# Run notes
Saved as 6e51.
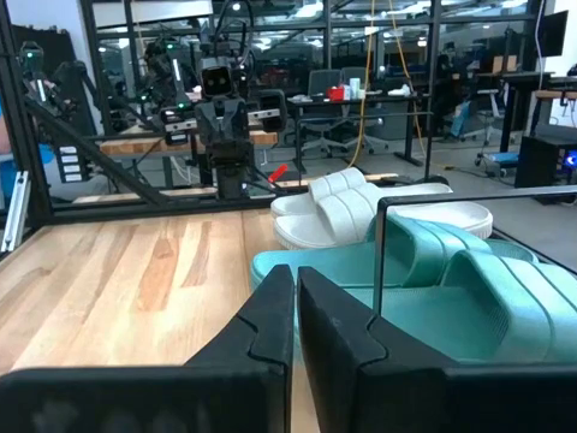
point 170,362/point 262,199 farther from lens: Point 262,199
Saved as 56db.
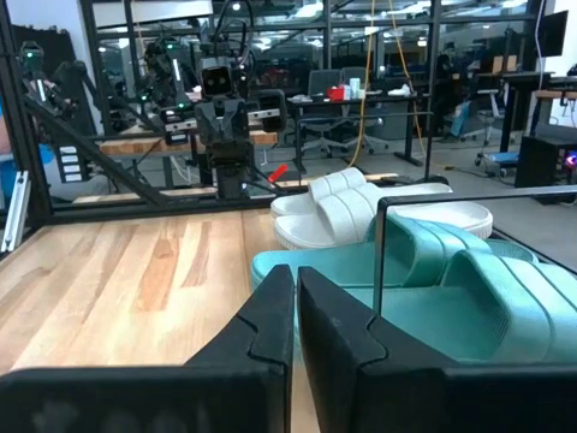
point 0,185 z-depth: 193.4 centimetres
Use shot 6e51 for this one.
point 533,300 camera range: 24.0 centimetres
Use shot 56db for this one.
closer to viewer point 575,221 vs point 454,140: Point 575,221
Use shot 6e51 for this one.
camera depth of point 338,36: 450.3 centimetres
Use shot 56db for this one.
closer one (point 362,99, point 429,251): Point 429,251
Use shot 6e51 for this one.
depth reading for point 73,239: 63.6 centimetres
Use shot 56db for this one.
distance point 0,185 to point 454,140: 505.9 centimetres
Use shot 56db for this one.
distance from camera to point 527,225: 291.4 centimetres
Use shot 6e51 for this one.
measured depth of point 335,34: 449.8 centimetres
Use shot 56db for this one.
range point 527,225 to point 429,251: 305.7 centimetres
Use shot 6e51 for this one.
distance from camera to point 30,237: 65.4 centimetres
